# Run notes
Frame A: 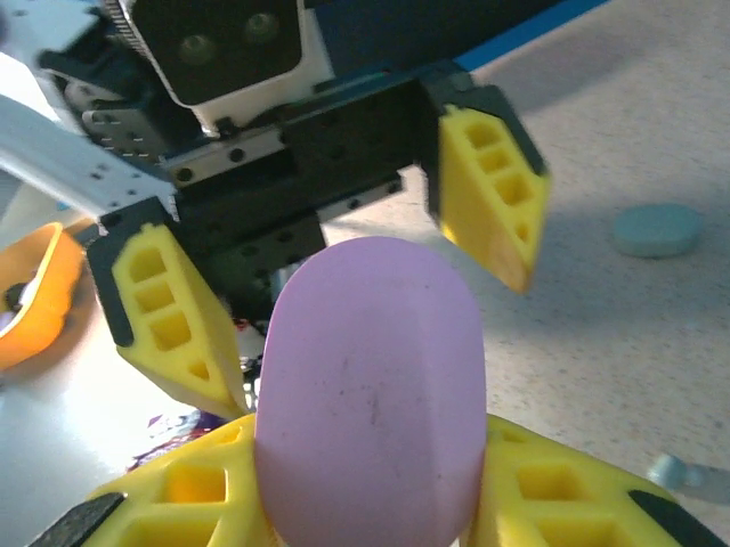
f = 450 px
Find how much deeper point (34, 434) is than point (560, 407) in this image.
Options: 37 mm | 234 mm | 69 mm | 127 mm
234 mm
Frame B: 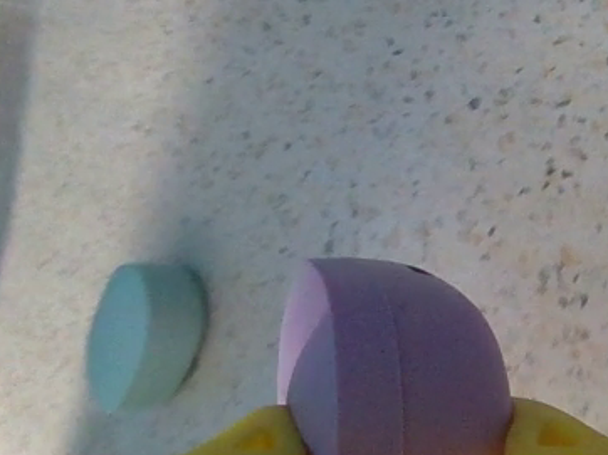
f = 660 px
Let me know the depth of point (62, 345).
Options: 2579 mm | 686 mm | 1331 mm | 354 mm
354 mm
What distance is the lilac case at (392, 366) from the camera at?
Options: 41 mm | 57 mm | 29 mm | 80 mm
80 mm
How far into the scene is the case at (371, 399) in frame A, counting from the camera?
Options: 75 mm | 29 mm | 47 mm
75 mm
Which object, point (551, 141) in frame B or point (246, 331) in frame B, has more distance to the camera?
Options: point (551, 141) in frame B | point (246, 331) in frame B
point (246, 331) in frame B
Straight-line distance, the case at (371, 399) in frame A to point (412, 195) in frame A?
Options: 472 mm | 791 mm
472 mm
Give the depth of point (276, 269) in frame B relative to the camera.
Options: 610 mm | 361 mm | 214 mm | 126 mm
214 mm
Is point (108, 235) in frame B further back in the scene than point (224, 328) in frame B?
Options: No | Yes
Yes
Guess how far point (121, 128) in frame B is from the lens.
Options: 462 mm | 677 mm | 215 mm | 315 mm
315 mm
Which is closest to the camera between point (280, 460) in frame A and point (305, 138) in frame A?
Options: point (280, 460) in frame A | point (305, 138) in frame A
point (280, 460) in frame A
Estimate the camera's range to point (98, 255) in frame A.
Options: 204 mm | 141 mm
141 mm
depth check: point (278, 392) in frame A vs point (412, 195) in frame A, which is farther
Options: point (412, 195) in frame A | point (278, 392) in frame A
point (412, 195) in frame A
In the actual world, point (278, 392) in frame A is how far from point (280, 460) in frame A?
11 mm
